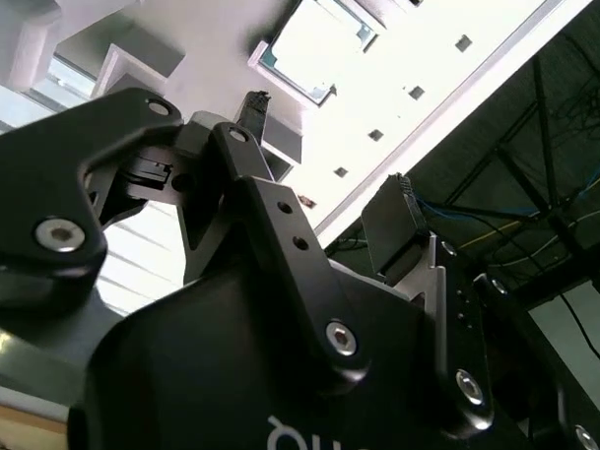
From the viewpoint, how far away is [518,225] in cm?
137.4

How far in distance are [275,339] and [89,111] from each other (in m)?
0.067

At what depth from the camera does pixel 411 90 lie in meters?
0.267

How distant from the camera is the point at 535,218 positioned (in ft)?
3.205

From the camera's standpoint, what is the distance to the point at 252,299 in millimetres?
77

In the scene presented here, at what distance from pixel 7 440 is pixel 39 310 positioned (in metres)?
1.205

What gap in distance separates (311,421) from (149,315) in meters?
0.032

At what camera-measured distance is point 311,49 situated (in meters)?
0.231

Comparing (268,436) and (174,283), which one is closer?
(268,436)

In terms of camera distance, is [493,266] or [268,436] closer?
[268,436]

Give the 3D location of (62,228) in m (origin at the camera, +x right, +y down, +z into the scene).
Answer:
(-0.038, 0.001, 0.062)

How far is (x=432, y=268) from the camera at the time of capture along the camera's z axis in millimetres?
114

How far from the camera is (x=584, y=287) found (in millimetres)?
1083

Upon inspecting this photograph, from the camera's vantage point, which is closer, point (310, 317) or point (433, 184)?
point (310, 317)

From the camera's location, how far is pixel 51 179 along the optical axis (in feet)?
0.225

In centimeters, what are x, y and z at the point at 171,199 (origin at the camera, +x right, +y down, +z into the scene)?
(-3.5, -0.7, 10.7)

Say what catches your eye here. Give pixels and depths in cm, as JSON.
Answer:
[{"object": "cpu", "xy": [318, 39], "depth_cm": 22.8}]

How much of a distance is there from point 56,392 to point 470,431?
7.2 centimetres
